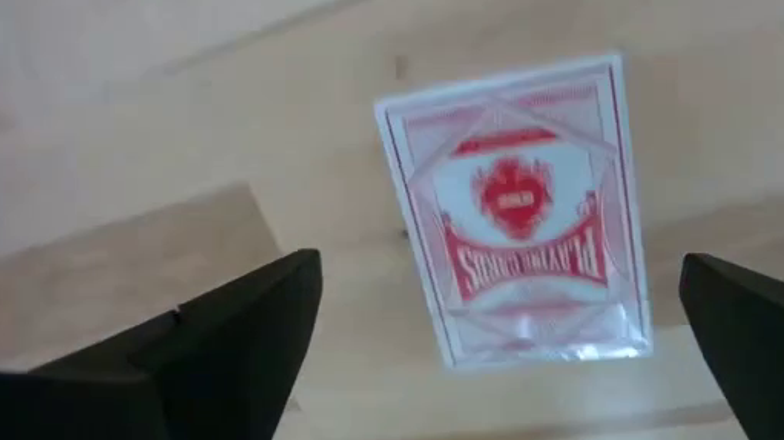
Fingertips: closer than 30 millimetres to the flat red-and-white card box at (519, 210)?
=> no
